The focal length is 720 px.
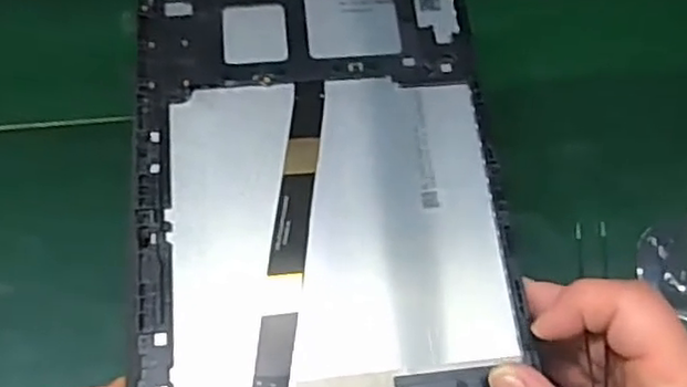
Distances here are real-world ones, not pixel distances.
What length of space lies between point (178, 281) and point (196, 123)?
7.3cm

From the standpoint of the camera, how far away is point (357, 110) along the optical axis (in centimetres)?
32.6

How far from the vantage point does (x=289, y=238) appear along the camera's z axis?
0.294m

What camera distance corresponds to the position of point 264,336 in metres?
0.277

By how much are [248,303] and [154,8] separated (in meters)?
0.153

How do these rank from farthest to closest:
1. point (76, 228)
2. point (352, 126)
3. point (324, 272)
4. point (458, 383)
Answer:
point (76, 228) > point (352, 126) > point (324, 272) > point (458, 383)

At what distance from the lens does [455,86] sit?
0.328 meters

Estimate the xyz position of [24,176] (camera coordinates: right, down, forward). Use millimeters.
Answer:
(-155, -7, 374)

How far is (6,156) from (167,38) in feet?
0.349

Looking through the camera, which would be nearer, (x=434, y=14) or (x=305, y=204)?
(x=305, y=204)

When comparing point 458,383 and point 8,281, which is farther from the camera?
point 8,281

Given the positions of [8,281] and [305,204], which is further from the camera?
[8,281]

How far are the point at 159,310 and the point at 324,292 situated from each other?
0.063 metres

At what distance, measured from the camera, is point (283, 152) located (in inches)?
12.42

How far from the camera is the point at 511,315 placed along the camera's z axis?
0.281 meters

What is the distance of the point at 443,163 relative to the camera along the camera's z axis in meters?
0.312

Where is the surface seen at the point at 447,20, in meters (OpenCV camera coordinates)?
(0.050, -0.081, 0.346)

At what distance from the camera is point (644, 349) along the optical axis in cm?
23.7

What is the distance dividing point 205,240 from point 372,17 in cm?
13.3

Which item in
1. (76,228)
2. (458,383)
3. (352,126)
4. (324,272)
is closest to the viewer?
(458,383)

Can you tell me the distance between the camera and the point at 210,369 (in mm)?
273

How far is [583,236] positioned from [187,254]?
0.189 metres

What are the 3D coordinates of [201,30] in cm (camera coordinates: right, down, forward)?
(-6.3, -7.4, 34.7)
